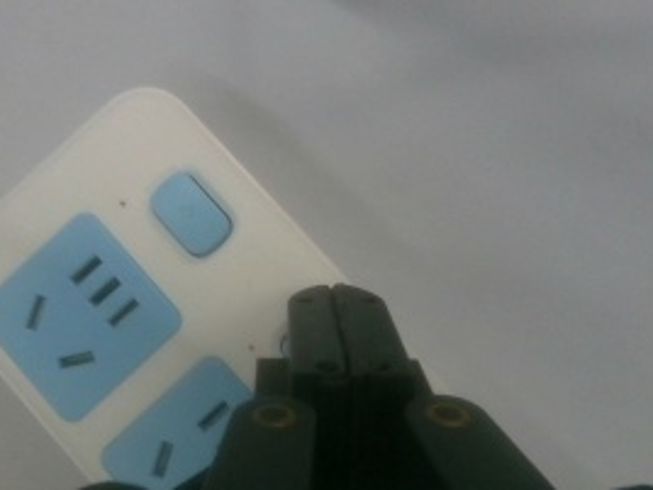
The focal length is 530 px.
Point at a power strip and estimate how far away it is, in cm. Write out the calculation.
Pixel: (123, 279)
Edges: (27, 404), (259, 188)
Size in pixels = sqrt((259 - 27)^2 + (404 - 188)^2) = 317 px
Real size ≈ 6.9 cm
Distance from the camera = focal length * real size / size in pixels = 530 * 6.9 / 317 = 11.5 cm
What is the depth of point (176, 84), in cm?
14.8
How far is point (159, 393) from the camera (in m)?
0.113
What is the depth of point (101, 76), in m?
0.148
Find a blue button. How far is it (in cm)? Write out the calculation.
Pixel: (193, 218)
Edges: (163, 182), (219, 247)
Size in pixels = sqrt((219 - 163)^2 + (247 - 182)^2) = 86 px
Real size ≈ 1.9 cm
Distance from the camera = focal length * real size / size in pixels = 530 * 1.9 / 86 = 11.7 cm
